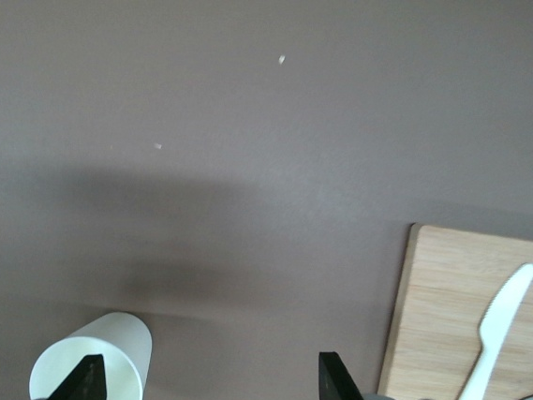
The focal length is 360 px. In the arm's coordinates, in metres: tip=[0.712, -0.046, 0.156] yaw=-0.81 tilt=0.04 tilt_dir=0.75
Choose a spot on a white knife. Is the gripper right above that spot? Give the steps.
White knife: at (495, 337)
Where the gripper would land: (221, 281)
Gap right in the image ≈ 0.233 m
Gap up in the image ≈ -0.049 m
Image right, in the arm's axes = (cos(yaw), sin(yaw)) = (cos(-0.81), sin(-0.81)) = (0.689, -0.724)
Image up, in the arm's axes = (-sin(yaw), cos(yaw)) = (0.724, 0.689)
Move = gap right × image right + gap up × image up = 0.233 × (0.689, -0.724) + (-0.049) × (0.724, 0.689) = (0.125, -0.202) m
New position = tip + move = (0.712, -0.046) + (0.125, -0.202) = (0.837, -0.248) m
Length of the move = √(0.125² + (-0.202)²) = 0.238 m
Lined up (within 0.02 m)? 0.238 ≥ 0.02, so no
